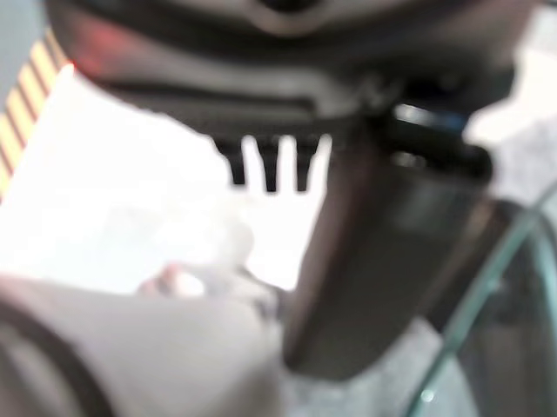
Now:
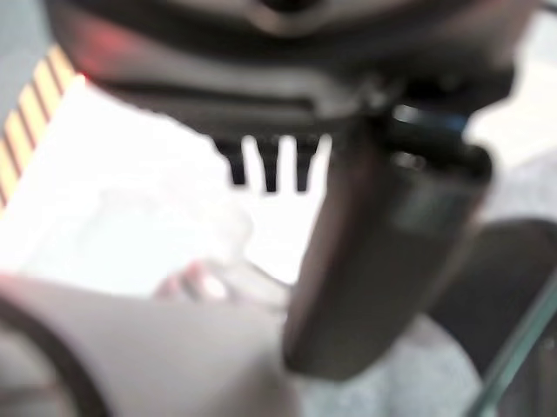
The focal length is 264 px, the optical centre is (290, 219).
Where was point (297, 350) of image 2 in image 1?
on the gripper
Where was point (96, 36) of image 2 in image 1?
on the gripper
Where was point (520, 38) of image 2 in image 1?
on the gripper
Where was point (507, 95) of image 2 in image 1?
on the gripper
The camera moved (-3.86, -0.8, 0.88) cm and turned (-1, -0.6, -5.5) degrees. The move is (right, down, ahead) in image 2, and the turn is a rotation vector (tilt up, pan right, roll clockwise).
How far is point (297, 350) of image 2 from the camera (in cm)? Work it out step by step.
Same point in image 1: it moves with the camera, so can't triangulate
Depth by eye ≈ 10.1 cm
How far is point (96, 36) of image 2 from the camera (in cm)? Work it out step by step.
Same point in image 1: it moves with the camera, so can't triangulate
Depth by eye ≈ 4.2 cm
